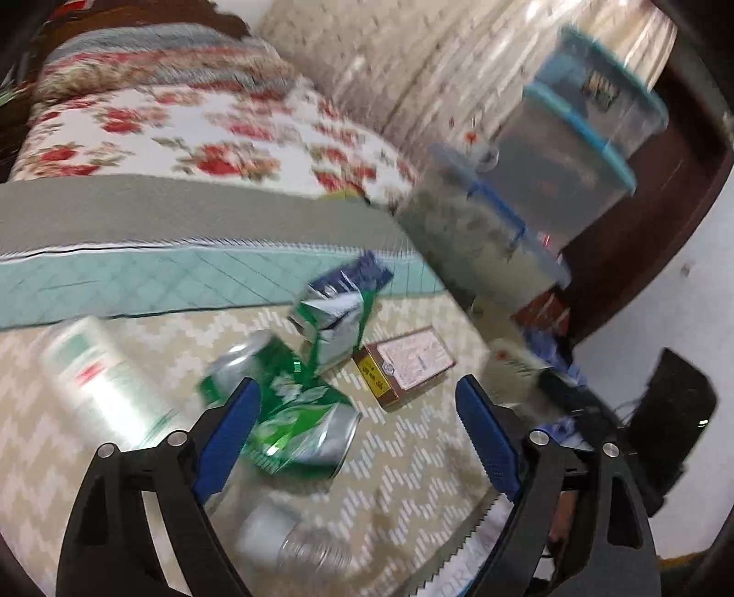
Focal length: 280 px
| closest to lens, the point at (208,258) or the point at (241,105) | point at (208,258) |
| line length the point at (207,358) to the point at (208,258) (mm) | 114 |
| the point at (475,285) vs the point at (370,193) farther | point at (370,193) |
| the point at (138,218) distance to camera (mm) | 226 |
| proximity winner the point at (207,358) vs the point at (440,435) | point at (207,358) |
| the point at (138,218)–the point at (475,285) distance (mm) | 674 |
